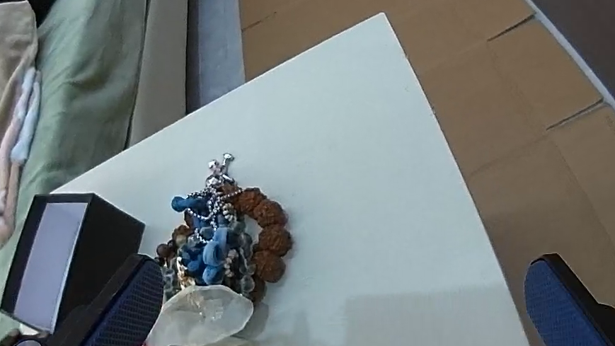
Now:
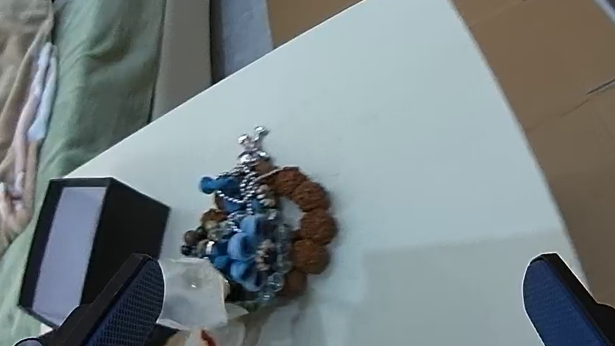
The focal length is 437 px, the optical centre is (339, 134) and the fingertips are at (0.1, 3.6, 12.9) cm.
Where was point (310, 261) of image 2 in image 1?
[267, 270]
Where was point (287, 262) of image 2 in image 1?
[251, 269]
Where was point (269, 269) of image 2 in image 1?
[235, 276]
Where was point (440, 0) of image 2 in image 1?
[394, 45]
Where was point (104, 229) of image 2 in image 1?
[84, 242]
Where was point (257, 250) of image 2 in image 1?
[226, 257]
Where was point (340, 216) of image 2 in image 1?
[294, 231]
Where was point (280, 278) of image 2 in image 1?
[242, 284]
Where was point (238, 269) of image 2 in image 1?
[208, 273]
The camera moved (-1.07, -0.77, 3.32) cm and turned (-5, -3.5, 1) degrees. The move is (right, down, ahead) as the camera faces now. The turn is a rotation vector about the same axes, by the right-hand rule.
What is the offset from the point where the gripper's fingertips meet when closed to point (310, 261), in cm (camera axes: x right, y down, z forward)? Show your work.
Same point in image 1: (267, 270)
Lens distortion: too large to triangulate
Depth by eye ≈ 22.2 cm
Right of the camera ≈ -1.5 cm
Down from the camera ≈ 6.7 cm
From the fingertips = (right, down, depth) − fingertips = (-1.5, 6.7, 22.2) − (0.1, 3.6, 12.9) = (-1.6, 3.1, 9.3) cm
Is that point where the fingertips would close? no
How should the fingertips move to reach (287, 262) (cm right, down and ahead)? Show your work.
Same point in image 1: (251, 269)
Lens distortion: too large to triangulate
Depth by eye ≈ 21.9 cm
Right of the camera ≈ -2.7 cm
Down from the camera ≈ 6.6 cm
From the fingertips = (right, down, depth) − fingertips = (-2.7, 6.6, 21.9) − (0.1, 3.6, 12.9) = (-2.8, 3.0, 9.0) cm
Is that point where the fingertips would close? no
